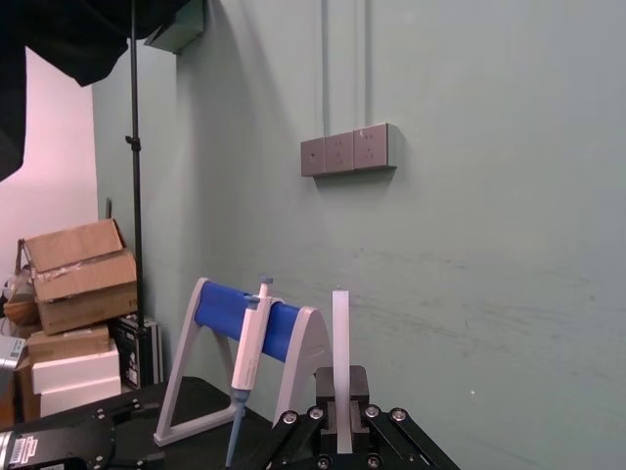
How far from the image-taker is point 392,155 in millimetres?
793

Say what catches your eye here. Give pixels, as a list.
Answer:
- stirring rod [339,344]

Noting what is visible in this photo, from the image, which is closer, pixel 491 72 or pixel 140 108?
pixel 491 72

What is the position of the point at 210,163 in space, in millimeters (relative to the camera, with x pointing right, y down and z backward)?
(-373, -274, -1351)

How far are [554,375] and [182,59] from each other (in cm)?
154.0

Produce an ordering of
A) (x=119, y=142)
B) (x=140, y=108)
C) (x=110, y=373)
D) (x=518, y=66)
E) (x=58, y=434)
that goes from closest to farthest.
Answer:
(x=58, y=434)
(x=518, y=66)
(x=110, y=373)
(x=140, y=108)
(x=119, y=142)

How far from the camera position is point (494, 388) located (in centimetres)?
67.8

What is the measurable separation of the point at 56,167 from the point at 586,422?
2.71m

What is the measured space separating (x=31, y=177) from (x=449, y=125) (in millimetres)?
2428

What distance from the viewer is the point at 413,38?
2.499ft

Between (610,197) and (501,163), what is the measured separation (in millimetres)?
167

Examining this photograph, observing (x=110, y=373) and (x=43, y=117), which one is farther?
(x=43, y=117)

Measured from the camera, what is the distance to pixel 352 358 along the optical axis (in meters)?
0.91

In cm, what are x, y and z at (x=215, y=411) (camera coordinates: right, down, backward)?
(-19.9, 33.5, -75.4)

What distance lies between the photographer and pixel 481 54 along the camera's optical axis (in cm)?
67.0

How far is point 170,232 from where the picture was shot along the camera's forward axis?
1.61m

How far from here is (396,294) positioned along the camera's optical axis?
2.683 feet

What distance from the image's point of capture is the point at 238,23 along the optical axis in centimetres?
119.2
